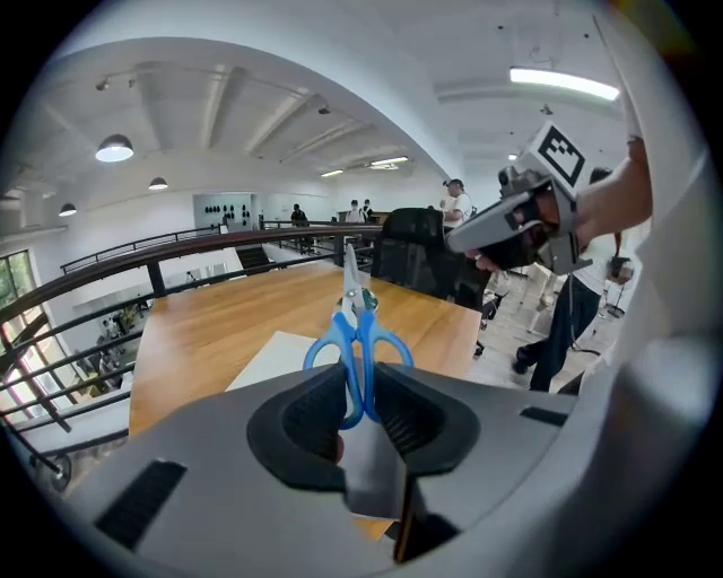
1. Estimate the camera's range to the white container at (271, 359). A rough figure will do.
10 in
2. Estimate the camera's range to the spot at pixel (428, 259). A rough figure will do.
31 in
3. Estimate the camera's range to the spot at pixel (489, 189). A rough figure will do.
156 in
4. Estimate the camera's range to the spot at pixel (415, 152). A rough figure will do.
87 in
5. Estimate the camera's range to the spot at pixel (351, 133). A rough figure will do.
147 in
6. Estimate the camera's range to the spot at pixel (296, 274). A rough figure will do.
35 in
